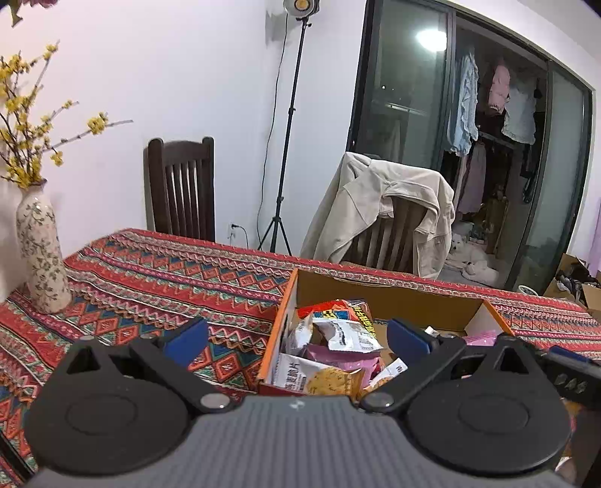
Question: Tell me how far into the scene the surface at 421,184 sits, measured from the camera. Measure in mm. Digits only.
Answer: 1031

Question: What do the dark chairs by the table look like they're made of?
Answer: They appear to be made of dark wood.

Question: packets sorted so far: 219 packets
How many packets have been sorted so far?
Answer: 219 packets

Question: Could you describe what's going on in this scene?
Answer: Two black gripper arms with blue pads reach over an open box of wrapped packets on a table with a colourful patterned cloth. Behind the table are wooden chairs, one draped with a jacket, and a light on a tall stand. Sliding glass doors at the back open onto a space with hanging clothes.

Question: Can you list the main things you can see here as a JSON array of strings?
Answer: ["floral vase", "yellow flowers", "patterned tablecloth", "wooden chairs", "light-coloured jacket", "light on a tripod stand", "open box of packets", "hanging clothes", "sliding glass doors", "black gripper arms"]

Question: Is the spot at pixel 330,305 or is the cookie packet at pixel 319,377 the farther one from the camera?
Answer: spot at pixel 330,305

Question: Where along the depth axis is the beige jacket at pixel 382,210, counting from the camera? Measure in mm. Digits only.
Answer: 1081

